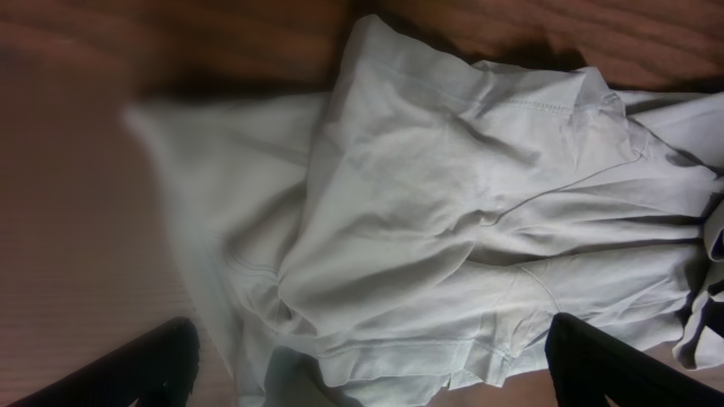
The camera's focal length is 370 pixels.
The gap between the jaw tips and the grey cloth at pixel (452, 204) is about 0.116 m.
